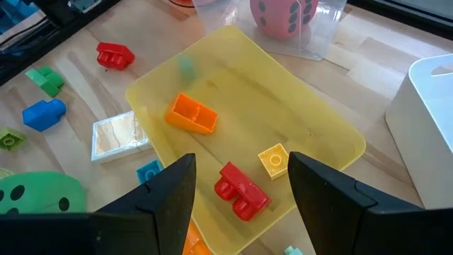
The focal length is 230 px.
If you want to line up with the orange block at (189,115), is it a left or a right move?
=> Confirmed: left.
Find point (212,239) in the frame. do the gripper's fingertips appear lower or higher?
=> In the frame, the gripper's fingertips appear higher than point (212,239).
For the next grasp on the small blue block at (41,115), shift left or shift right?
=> Looks like left.
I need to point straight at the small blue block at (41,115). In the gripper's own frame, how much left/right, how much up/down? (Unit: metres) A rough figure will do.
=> You'd move 0.32 metres to the left and 0.06 metres down.
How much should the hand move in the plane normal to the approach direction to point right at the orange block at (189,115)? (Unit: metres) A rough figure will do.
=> The sideways and vertical offset from the gripper's axis to the orange block at (189,115) is 0.06 metres to the left and 0.04 metres down.
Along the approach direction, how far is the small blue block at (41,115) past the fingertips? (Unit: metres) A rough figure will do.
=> Around 0.27 metres to go.
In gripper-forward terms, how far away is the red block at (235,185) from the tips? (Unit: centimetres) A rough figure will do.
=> It's 13 centimetres.
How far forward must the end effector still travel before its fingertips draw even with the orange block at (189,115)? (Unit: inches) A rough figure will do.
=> About 8 inches along the axis.
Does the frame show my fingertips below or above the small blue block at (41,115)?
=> The fingertips appear below the small blue block at (41,115) in the frame.
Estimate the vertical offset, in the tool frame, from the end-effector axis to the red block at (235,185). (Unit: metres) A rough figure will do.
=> In the gripper's own frame, the vertical correction needed to align with the red block at (235,185) is 0.10 metres down.
